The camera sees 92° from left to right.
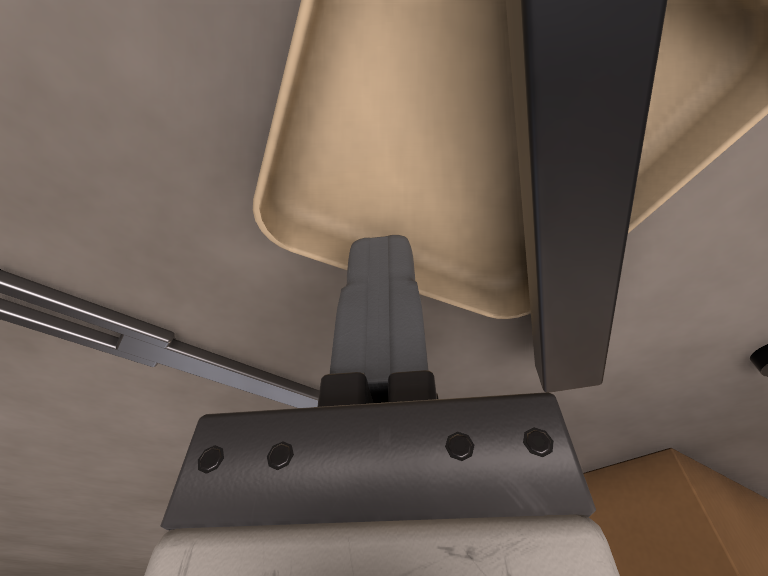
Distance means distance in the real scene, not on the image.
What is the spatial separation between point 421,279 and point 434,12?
0.095 metres

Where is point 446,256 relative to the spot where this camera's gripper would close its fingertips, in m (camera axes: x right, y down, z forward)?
(0.030, -0.003, 0.043)

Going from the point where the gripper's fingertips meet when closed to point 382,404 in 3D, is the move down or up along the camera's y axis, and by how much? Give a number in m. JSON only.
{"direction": "down", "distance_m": 0.034}

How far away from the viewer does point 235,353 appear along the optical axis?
236 mm

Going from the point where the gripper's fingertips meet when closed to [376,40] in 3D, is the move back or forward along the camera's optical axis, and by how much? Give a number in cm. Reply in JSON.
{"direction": "back", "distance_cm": 1.8}

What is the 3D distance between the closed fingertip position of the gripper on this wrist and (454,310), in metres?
0.089

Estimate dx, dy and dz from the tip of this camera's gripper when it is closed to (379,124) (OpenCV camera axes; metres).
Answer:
(-0.001, -0.046, 0.000)

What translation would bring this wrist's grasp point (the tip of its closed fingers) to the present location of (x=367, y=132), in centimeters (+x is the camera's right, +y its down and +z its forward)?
(-0.5, -4.4, 0.2)

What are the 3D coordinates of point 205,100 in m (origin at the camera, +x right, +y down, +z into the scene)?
(-0.061, -0.064, 0.127)

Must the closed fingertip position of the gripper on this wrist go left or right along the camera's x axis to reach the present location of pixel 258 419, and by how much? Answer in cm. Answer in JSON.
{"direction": "left", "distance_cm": 2.4}

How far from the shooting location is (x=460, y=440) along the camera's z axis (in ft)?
0.207

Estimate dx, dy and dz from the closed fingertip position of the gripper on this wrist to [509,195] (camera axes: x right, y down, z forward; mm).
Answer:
(51, -26, 20)

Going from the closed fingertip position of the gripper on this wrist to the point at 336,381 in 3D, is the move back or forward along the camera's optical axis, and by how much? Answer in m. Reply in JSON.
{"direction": "back", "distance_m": 0.047}

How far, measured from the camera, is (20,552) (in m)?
0.734

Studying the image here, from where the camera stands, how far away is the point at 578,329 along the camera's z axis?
0.149 m

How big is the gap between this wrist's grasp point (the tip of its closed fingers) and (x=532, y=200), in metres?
0.051

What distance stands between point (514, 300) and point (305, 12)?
140 mm

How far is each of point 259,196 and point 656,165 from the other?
0.141m

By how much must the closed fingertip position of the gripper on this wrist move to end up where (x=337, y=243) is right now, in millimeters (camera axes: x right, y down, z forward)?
(-19, -7, 26)

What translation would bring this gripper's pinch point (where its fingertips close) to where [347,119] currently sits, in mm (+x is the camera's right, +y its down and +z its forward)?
(-12, -47, -2)
